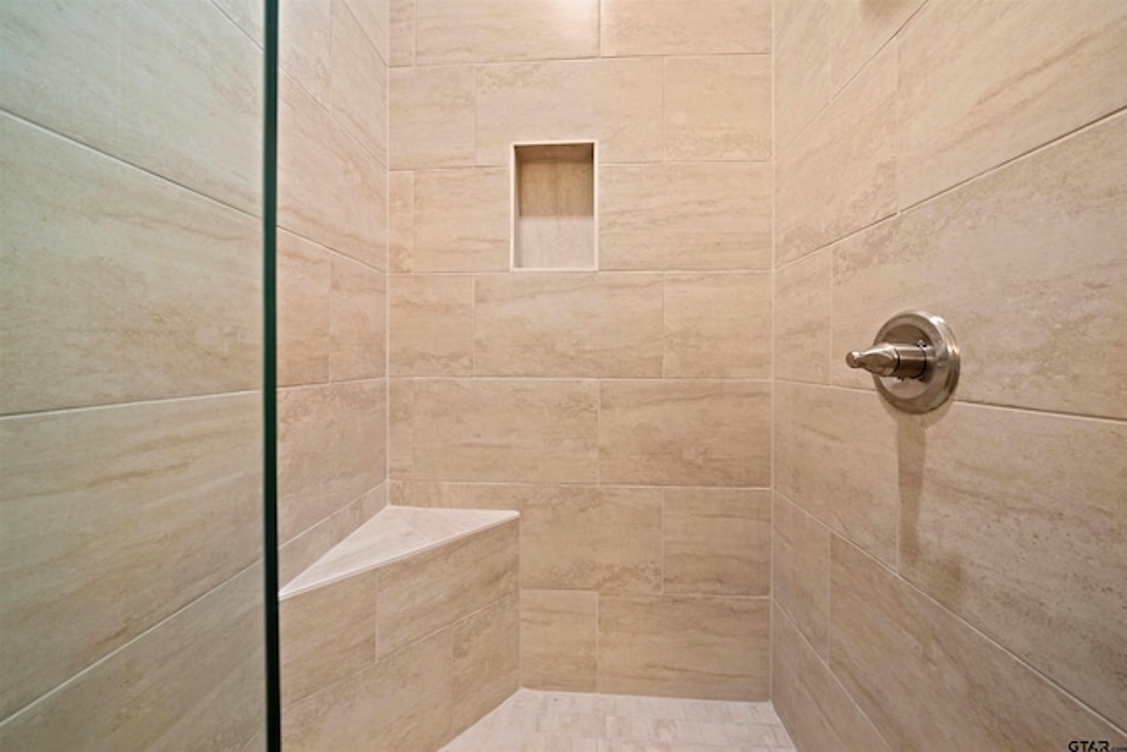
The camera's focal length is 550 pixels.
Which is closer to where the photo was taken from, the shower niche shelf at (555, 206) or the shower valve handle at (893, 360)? The shower valve handle.
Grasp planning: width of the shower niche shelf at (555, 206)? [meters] Around 0.234 m.
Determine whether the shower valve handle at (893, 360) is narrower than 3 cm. No.
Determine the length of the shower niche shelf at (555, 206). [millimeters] Around 359 mm.
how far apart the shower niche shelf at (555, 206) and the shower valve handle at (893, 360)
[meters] Around 1.008 m.
